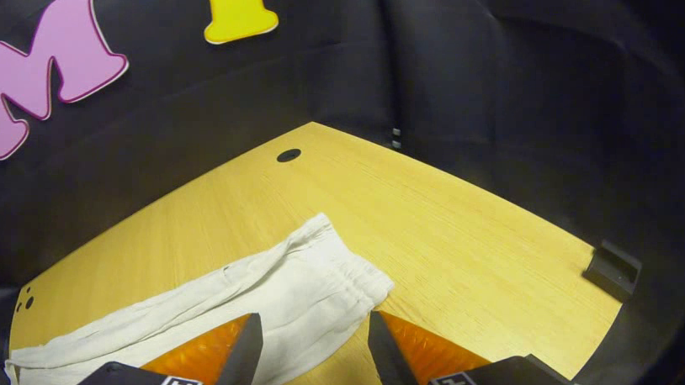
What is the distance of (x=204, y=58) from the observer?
1.316 feet

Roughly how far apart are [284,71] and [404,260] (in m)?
0.506

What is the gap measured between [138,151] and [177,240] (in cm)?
23.6

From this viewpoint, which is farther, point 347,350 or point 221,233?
point 221,233

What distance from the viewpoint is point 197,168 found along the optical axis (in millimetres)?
537

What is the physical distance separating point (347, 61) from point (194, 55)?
376mm

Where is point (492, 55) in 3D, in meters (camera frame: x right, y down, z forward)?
(0.352, -0.351, 0.465)

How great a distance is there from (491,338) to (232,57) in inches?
24.27

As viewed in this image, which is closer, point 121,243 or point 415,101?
point 121,243

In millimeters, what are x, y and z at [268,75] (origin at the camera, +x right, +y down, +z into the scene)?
(-153, -291, 516)

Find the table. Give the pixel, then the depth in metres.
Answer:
(483, 245), 0.254 metres

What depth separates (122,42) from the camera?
26.9cm

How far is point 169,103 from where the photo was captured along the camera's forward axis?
410 millimetres

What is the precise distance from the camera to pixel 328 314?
210mm

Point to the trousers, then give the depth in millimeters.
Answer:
[240, 304], 237 millimeters

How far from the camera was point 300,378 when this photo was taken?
16.2cm

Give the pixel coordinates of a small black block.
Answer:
[613,269]

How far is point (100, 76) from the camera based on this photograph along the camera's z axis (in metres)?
0.275

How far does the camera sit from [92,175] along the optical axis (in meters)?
0.363

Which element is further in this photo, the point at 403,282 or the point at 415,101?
the point at 415,101
